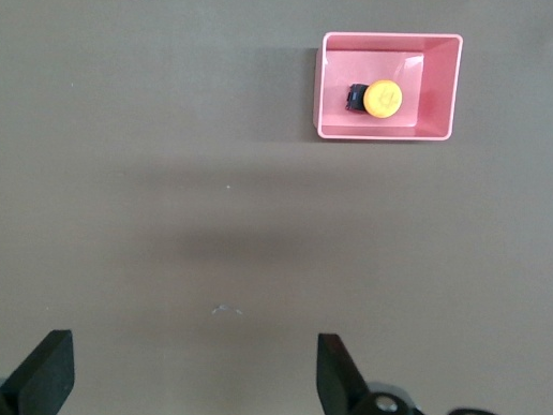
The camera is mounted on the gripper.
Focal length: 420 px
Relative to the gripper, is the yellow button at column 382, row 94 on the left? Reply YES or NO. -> NO
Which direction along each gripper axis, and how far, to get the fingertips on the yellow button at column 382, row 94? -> 174 mm right, 129 mm up, 279 mm forward
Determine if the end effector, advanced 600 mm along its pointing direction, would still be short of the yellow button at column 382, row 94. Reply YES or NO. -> NO
